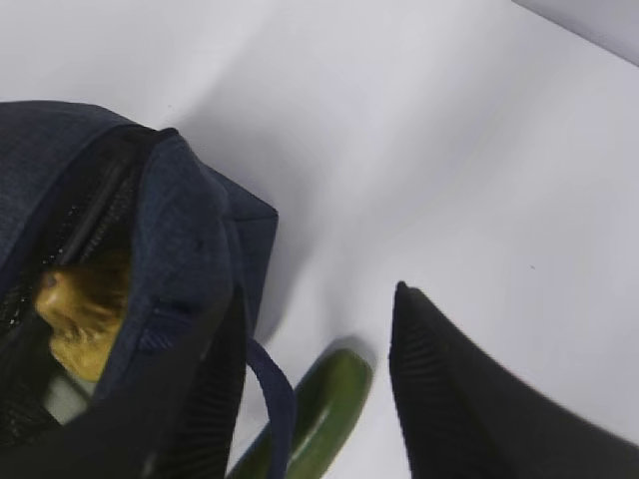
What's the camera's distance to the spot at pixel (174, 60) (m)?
About 0.398 metres

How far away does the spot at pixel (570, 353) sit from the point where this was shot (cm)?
About 33.6 centimetres

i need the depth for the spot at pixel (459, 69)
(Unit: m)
About 0.376 metres

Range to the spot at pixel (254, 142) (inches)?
About 15.0 inches

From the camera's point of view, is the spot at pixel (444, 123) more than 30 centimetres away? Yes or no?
Yes

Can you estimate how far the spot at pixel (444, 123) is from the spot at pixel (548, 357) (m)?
About 0.182 metres

